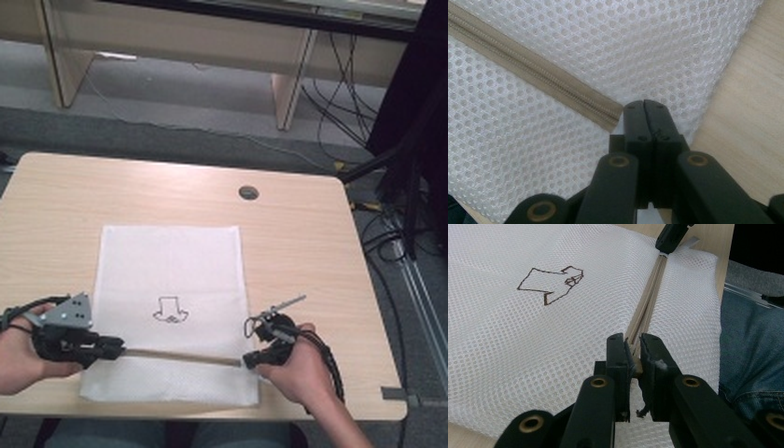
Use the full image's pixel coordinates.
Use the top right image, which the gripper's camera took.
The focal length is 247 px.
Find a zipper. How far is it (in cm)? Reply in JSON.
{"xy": [511, 54], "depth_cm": 12.4}
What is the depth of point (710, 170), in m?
0.062
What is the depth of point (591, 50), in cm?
11.9
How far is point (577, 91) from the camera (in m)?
0.123
